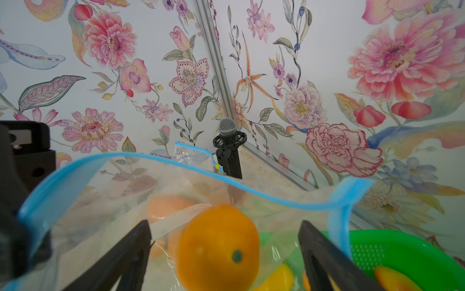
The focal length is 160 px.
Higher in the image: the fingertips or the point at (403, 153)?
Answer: the point at (403, 153)
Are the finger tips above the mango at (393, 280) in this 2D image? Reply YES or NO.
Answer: YES
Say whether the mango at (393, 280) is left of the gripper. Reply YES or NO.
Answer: NO
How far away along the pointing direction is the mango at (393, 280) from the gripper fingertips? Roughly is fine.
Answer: 3 inches
